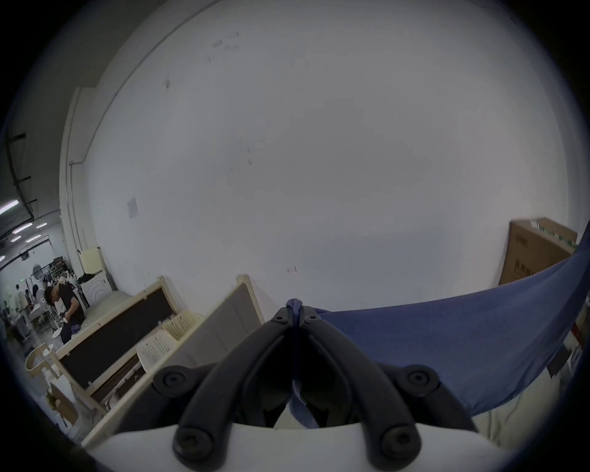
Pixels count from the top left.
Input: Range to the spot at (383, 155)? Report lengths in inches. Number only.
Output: 22.8
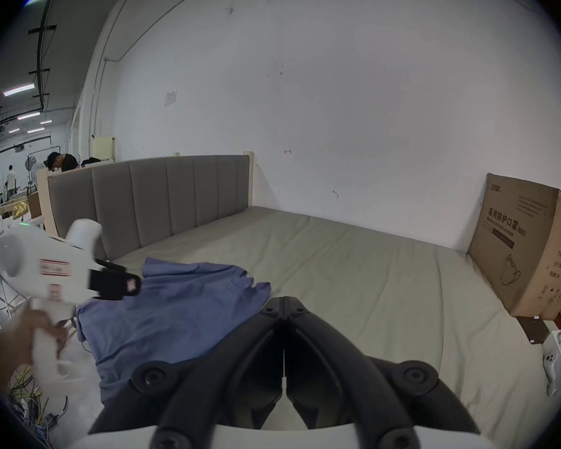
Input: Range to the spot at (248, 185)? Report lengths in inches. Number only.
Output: 49.1
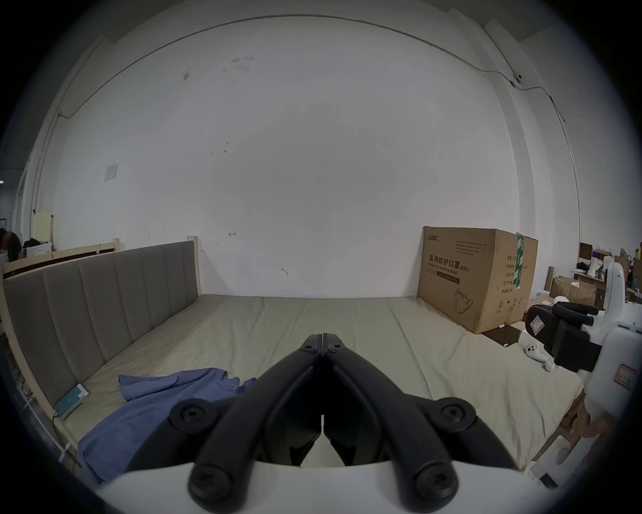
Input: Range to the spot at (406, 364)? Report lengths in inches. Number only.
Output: 20.6
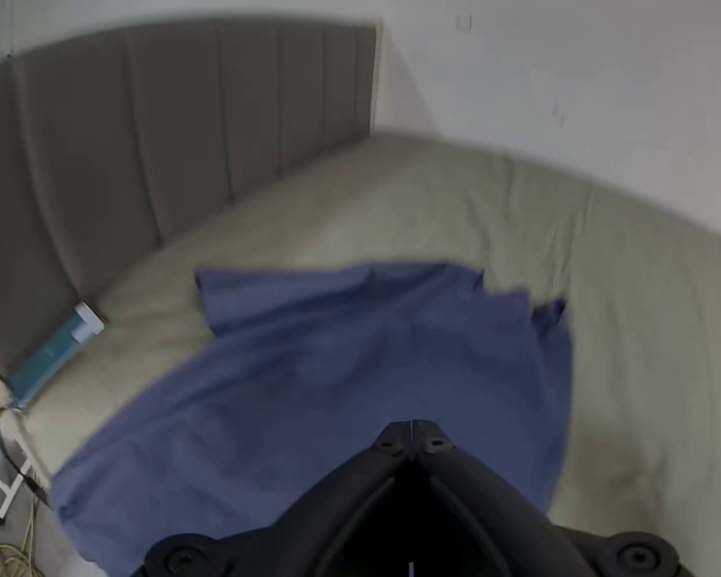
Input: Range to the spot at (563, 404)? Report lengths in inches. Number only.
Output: 10.0
